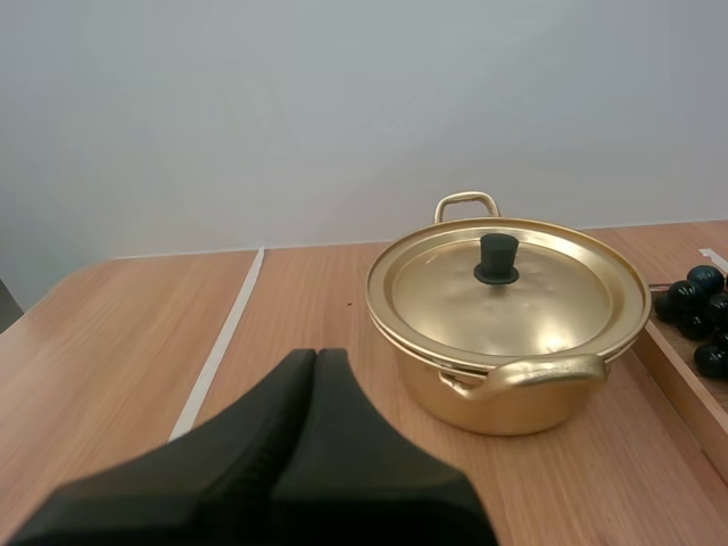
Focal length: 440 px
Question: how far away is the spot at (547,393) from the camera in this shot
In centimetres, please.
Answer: approximately 22.6 cm

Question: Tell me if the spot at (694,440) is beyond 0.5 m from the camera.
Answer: no

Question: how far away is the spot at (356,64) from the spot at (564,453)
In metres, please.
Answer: approximately 0.350 m

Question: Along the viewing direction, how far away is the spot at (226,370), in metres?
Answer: approximately 0.336 m

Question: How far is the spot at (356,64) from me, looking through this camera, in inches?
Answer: approximately 15.7 in

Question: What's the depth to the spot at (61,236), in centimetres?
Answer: approximately 50.0 cm

